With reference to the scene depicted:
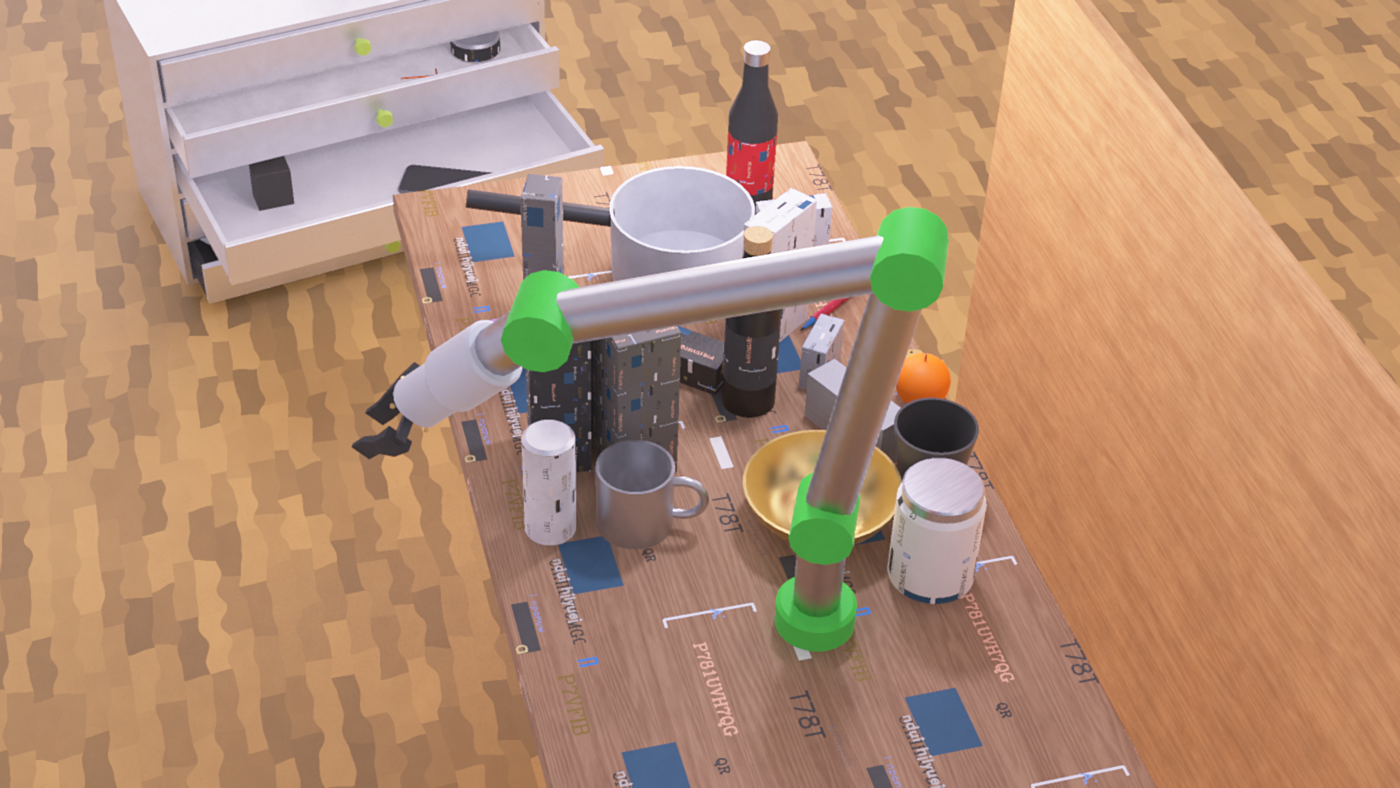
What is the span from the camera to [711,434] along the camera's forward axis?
2235 millimetres

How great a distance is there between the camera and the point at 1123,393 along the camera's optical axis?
248.7 centimetres

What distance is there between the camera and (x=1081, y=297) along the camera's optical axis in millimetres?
2566

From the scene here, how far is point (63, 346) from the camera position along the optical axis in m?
3.303

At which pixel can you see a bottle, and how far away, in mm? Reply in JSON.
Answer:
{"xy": [752, 347], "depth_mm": 2190}

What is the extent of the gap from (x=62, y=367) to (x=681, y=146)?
1191 mm

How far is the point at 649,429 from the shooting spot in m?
2.129

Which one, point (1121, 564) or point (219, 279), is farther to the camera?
point (219, 279)

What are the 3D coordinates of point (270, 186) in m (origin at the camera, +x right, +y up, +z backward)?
(-0.686, 0.331, -3.256)

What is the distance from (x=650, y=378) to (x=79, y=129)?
2064 mm

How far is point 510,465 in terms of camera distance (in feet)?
7.180

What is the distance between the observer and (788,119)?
12.674 ft

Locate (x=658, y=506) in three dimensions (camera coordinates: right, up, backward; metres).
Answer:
(-0.042, -0.114, -2.071)

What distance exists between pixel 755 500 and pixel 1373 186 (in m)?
2.078

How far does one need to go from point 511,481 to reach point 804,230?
43.6 cm

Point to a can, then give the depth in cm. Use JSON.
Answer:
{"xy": [549, 482], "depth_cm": 203.5}

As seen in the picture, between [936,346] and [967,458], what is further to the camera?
[936,346]

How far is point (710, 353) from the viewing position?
7.473 feet

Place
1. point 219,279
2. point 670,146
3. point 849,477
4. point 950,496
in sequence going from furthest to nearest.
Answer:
point 670,146 → point 219,279 → point 950,496 → point 849,477
